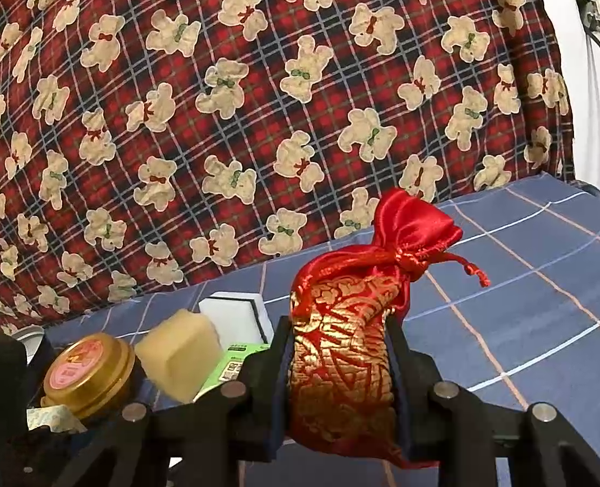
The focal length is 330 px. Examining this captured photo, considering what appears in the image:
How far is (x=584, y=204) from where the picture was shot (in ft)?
0.97

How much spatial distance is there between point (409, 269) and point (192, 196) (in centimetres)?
36.2

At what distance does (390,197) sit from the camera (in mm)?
135

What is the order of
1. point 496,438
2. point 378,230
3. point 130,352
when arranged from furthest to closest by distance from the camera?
point 130,352
point 378,230
point 496,438

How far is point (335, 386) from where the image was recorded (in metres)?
0.09

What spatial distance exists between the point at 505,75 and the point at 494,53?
0.04 m

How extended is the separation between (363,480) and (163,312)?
1.146 ft

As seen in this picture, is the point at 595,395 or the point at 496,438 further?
the point at 595,395

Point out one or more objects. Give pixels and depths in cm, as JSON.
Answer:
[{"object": "red teddy-bear quilt", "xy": [224, 85], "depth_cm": 36.9}, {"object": "red-and-gold brocade pouch", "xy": [343, 387], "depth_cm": 8.5}]

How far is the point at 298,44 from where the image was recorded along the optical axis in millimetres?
359

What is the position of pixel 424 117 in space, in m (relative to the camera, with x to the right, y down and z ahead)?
(0.161, -0.167, 0.392)

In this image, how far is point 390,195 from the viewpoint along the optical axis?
0.14m

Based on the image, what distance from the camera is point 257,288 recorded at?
0.40m

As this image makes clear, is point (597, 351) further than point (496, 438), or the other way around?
point (597, 351)

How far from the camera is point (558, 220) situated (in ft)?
0.96

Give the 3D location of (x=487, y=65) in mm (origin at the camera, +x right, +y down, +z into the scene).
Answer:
(255, -251, 361)

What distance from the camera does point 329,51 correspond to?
362 mm

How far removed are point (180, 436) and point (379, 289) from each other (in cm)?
7.9
